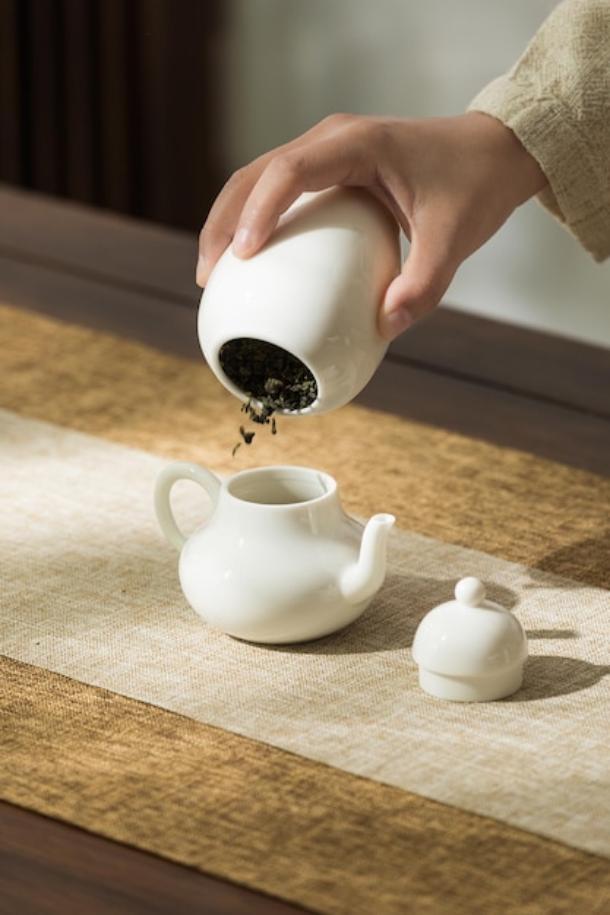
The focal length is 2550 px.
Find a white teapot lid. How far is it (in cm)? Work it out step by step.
Pixel: (470, 648)
Opposite edges: (465, 578), (474, 700)
Size in pixels = sqrt((474 - 465)**2 + (700 - 578)**2) = 122 px
Actual size ~ 5.5 cm
Depth = focal length * actual size / size in pixels = 2550 * 5.5 / 122 = 115.0 cm
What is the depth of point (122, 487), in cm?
137.9
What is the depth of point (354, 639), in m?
1.206
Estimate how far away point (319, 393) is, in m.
1.162
